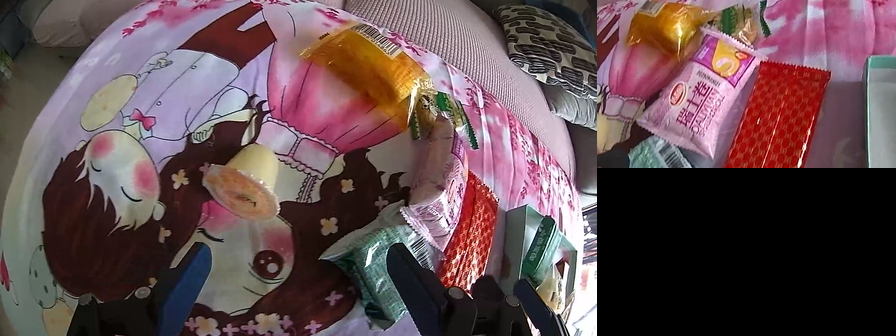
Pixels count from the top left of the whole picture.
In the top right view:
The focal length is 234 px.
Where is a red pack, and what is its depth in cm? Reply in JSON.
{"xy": [775, 140], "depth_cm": 16.0}
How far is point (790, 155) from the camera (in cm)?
15.3
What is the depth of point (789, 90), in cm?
17.8
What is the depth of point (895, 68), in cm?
16.1
